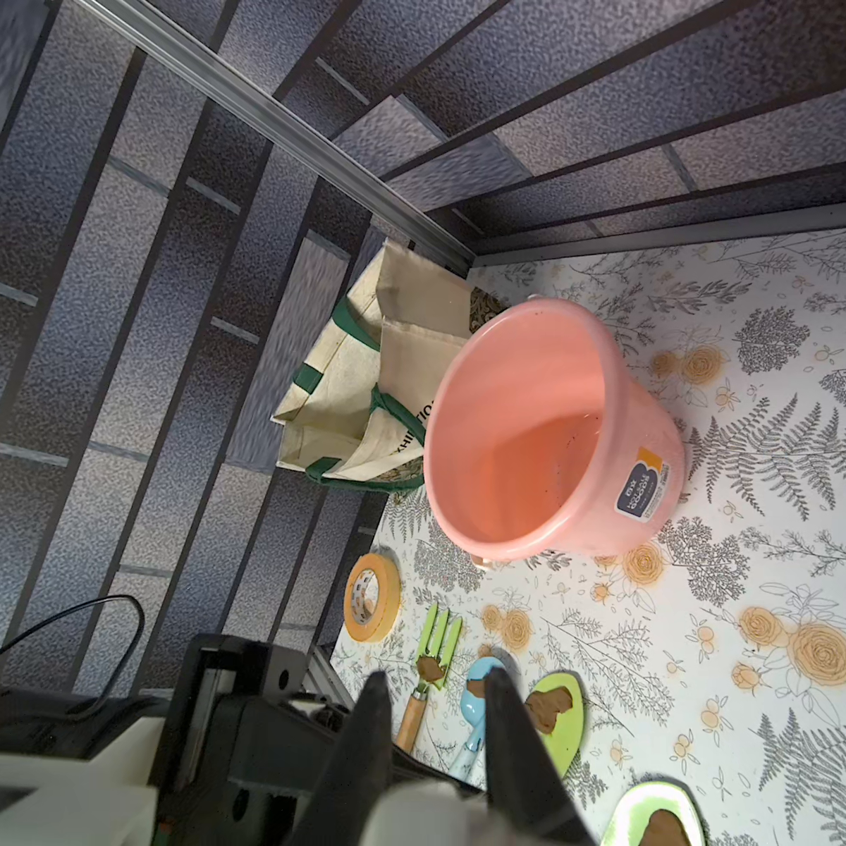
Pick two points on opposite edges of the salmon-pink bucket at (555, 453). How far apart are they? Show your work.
Physical size ≈ 20.0 cm
Opposite edges: (439, 524), (635, 382)
Size in pixels = √((635 − 439)² + (524 − 382)²) = 242 px
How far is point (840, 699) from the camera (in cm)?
33.4
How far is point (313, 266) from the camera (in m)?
0.745
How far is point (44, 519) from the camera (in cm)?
60.1
